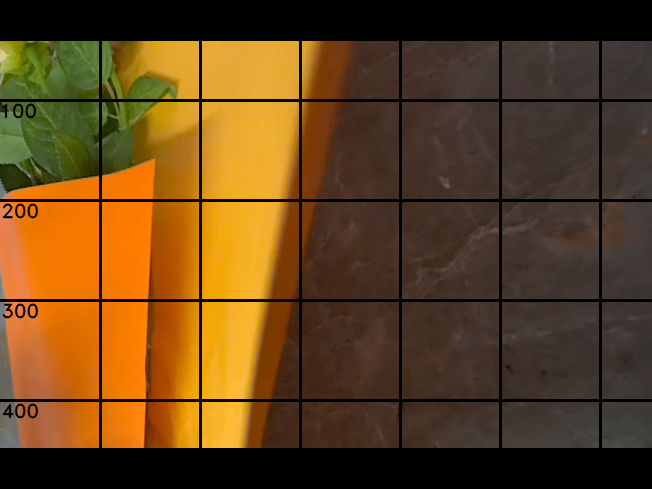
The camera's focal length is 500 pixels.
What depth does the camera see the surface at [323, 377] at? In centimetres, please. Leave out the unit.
20.5
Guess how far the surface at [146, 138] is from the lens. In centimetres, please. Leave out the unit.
32.5
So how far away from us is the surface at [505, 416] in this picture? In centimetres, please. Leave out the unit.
16.1
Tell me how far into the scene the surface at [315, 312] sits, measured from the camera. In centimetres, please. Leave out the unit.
21.3
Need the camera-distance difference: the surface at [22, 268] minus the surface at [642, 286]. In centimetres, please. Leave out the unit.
15.8
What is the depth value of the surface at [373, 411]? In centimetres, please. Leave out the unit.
18.8
